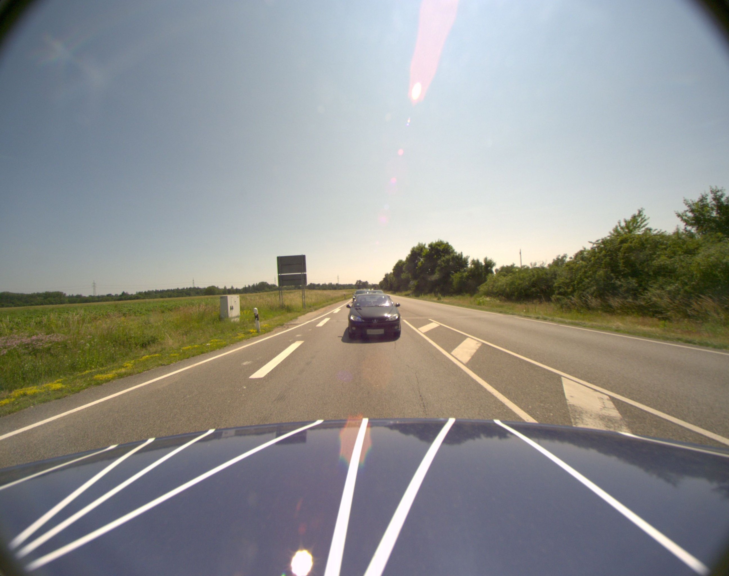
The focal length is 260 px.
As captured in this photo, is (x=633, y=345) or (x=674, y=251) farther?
(x=674, y=251)

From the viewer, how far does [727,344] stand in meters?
6.79

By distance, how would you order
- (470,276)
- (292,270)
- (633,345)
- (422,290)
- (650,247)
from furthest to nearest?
(422,290) > (470,276) > (292,270) > (650,247) > (633,345)

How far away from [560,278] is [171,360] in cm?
2166

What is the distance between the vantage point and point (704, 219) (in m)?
13.5

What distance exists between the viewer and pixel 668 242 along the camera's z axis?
41.5 feet

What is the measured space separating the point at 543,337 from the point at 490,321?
135 inches

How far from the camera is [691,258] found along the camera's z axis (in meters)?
12.3

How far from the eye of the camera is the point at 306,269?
20.2 meters

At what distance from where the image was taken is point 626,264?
13187 millimetres

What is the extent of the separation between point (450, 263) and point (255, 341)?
33.8m

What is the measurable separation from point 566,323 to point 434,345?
6565 millimetres

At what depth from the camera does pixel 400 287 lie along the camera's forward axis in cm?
7024

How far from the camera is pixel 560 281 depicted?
17.2 meters

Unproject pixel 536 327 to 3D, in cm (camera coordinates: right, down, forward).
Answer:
(658, 142, 989)

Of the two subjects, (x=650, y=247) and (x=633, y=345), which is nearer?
(x=633, y=345)

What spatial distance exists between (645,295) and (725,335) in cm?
456

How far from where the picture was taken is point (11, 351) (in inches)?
271

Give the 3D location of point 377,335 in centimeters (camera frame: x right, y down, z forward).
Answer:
(34, 130, 741)

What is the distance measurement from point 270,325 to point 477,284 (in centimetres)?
2491

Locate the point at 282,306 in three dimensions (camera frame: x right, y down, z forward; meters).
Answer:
(-5.93, 1.09, 18.28)

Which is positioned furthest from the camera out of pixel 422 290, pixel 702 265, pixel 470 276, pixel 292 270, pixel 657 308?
pixel 422 290

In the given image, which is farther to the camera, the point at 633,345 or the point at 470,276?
the point at 470,276
